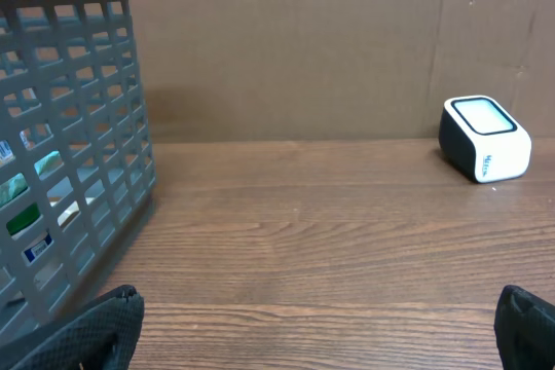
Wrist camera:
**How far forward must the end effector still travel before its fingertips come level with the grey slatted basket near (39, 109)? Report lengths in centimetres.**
15.3 cm.

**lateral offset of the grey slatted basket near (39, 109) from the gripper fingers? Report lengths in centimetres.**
18.6 cm left.

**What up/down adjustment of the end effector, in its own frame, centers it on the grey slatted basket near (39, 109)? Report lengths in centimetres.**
2.0 cm up.

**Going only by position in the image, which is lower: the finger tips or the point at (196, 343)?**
The point at (196, 343).

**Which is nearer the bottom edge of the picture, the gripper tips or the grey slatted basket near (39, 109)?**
The gripper tips.

